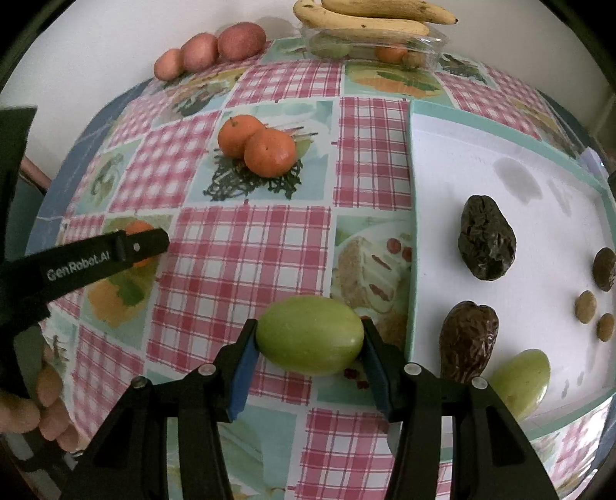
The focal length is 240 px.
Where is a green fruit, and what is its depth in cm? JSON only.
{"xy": [307, 334], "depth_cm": 9.3}
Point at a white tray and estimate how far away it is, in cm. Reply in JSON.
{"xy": [477, 160], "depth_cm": 14.1}
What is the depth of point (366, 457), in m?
0.10
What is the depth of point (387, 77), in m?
0.19
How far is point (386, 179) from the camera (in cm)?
15.1
